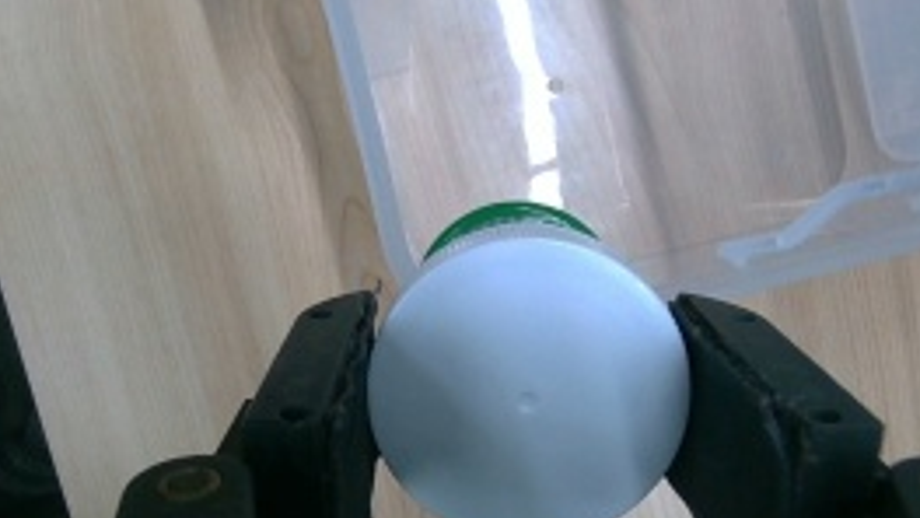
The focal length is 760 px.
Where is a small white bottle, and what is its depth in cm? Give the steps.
Position in the image: (529, 411)
Edges: (407, 288), (649, 490)
Apparent span = sqrt((649 - 407)^2 + (490 - 288)^2) = 315 px
True span: about 3.8 cm
Depth = focal length * true span / apparent span = 760 * 3.8 / 315 = 9.2 cm
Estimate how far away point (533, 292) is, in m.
0.088
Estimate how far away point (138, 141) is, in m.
0.280
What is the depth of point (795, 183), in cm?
29.6
